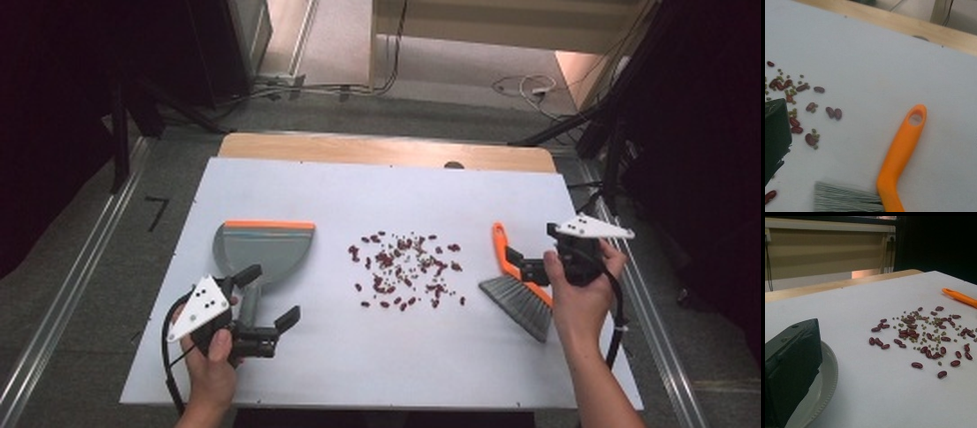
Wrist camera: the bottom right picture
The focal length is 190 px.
the beans seen at (928, 336) z distance from camera (cm) = 31.5
range to point (864, 251) (cm) = 164.8
more remote of point (898, 364) and point (782, 254) = point (782, 254)
depth reading for point (904, 237) (cm) = 134.7
distance between point (780, 271) and the beans seen at (928, 336) (cm) = 140.1
point (854, 303) camera distance (cm) = 41.9
point (780, 271) distance to camera (cm) = 144.6
point (855, 370) depth estimate (cm) = 24.7
